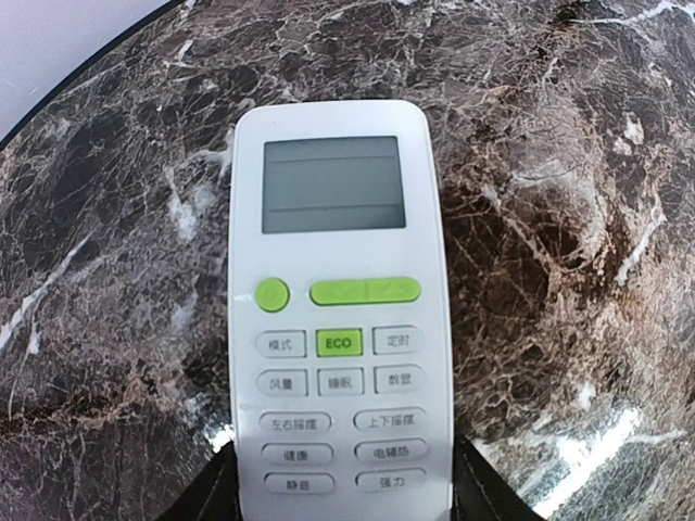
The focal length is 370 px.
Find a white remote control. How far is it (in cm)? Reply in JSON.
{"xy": [341, 337], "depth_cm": 8.7}
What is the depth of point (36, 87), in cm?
13.7
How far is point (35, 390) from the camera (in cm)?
10.1
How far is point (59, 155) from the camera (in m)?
0.117
